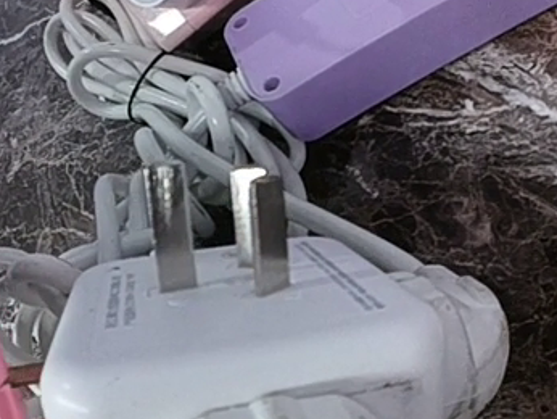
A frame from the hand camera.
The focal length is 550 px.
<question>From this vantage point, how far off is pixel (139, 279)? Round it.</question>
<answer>9cm</answer>
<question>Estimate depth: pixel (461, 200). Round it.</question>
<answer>17cm</answer>
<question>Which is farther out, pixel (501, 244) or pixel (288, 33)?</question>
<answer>pixel (288, 33)</answer>
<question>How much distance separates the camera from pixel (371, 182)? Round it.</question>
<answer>19cm</answer>
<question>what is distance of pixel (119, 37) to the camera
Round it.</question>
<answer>22cm</answer>
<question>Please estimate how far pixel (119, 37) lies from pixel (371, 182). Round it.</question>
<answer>12cm</answer>
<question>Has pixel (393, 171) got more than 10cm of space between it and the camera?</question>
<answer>yes</answer>
